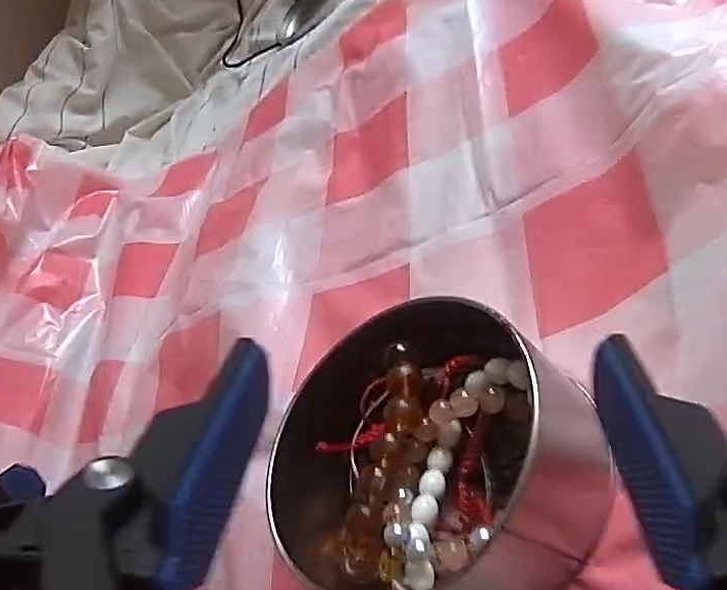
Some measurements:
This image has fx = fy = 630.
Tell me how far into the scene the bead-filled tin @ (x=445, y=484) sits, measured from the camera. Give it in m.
0.174 m.
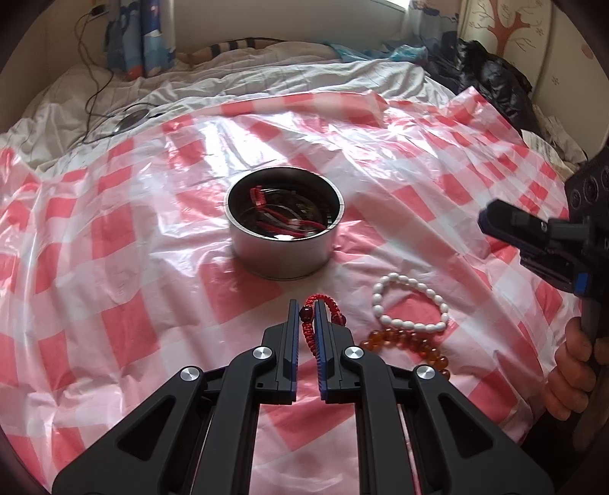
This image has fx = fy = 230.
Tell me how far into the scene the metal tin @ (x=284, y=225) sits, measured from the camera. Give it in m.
0.189 m.
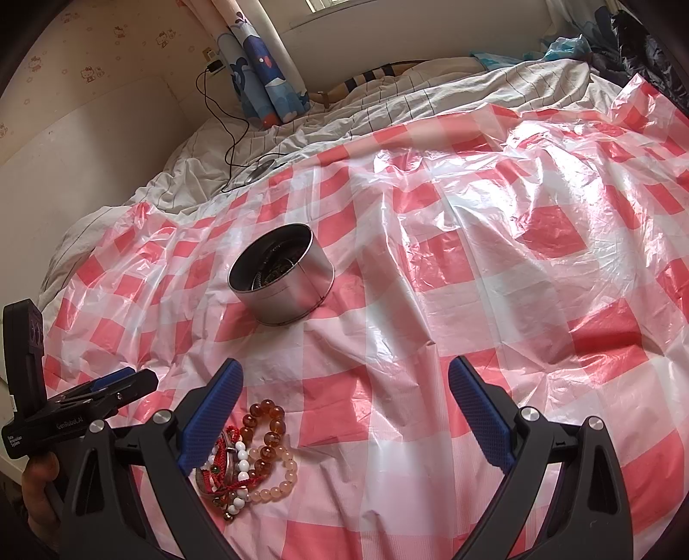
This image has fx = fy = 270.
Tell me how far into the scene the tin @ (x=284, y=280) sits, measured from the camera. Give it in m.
0.215 m.
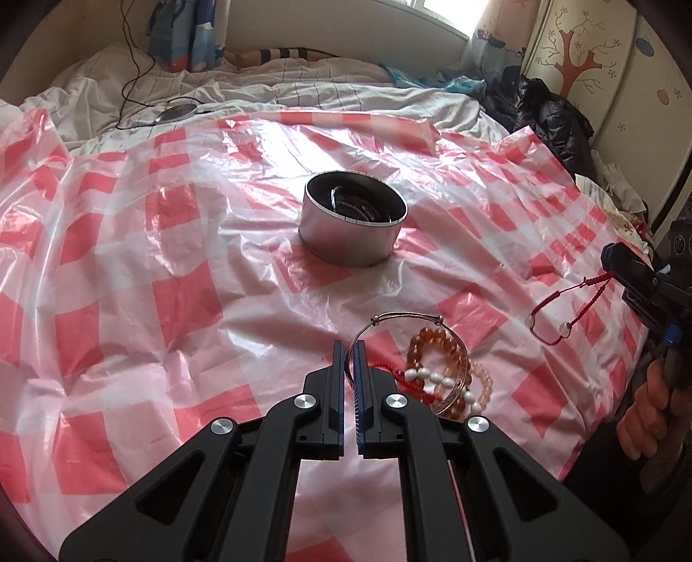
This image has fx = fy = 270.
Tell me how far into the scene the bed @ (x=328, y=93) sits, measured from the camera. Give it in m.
0.584 m.
